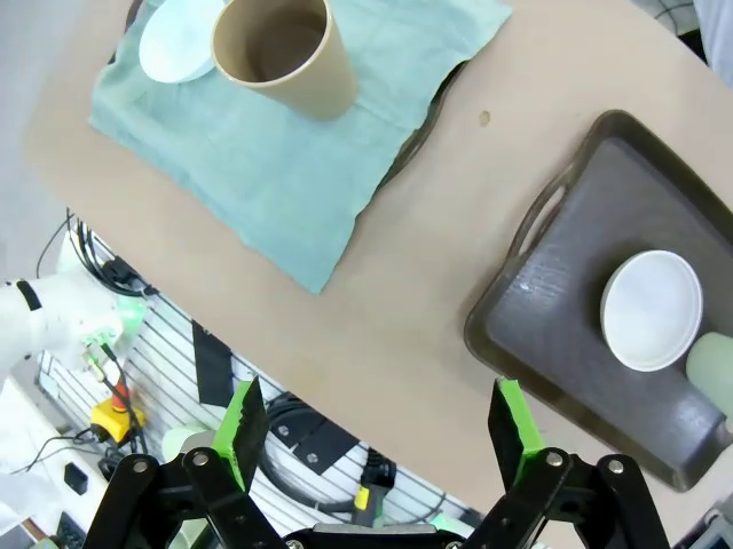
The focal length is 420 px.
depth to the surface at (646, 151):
0.34 m
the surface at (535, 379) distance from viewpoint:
0.39 m
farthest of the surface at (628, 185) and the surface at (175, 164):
the surface at (175, 164)
